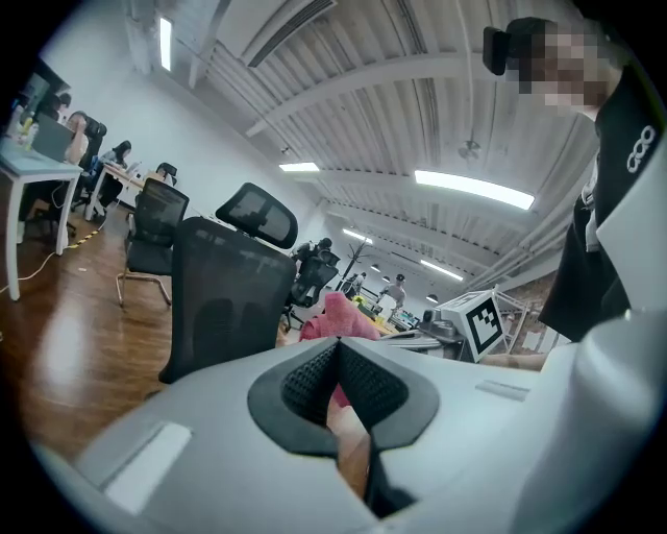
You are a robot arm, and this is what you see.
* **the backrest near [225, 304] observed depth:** 1.5 feet
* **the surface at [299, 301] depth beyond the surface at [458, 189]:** 2.6 feet
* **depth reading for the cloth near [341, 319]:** 0.6 feet
